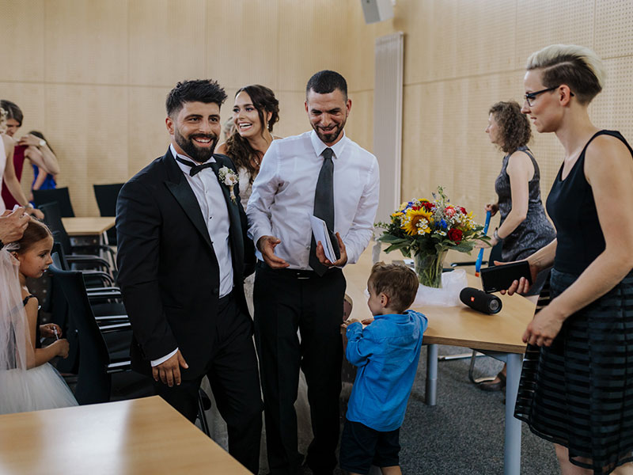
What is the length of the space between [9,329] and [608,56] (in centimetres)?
466

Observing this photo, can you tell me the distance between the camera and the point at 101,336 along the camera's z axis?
9.20 ft

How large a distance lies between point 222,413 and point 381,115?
6.31 meters

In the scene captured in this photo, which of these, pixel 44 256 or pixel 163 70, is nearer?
pixel 44 256

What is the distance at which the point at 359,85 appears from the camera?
924 centimetres

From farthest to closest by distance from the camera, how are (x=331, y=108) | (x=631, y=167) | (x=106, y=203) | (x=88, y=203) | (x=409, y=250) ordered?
(x=88, y=203)
(x=106, y=203)
(x=409, y=250)
(x=331, y=108)
(x=631, y=167)

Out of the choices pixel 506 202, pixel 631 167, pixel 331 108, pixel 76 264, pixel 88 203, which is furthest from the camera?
pixel 88 203

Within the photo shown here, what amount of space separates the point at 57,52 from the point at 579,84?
7.78 m

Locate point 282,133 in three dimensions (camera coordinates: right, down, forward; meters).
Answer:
(-0.49, -1.47, 9.41)

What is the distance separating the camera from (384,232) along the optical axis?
341 cm

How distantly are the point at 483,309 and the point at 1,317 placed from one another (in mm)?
2088

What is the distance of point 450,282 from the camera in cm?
338

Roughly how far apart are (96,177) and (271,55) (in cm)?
289

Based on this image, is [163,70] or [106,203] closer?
[106,203]

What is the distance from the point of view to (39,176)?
311 inches

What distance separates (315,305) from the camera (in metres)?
2.78

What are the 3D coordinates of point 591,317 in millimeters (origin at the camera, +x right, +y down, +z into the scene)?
(828, 242, 2016)

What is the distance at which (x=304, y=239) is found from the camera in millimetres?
2818

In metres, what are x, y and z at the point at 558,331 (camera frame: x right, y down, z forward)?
(0.73, 0.28, 2.01)

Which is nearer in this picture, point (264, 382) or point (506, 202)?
point (264, 382)

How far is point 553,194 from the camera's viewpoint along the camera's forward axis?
2140mm

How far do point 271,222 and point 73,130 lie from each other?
21.3ft

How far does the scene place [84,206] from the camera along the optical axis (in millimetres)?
8775
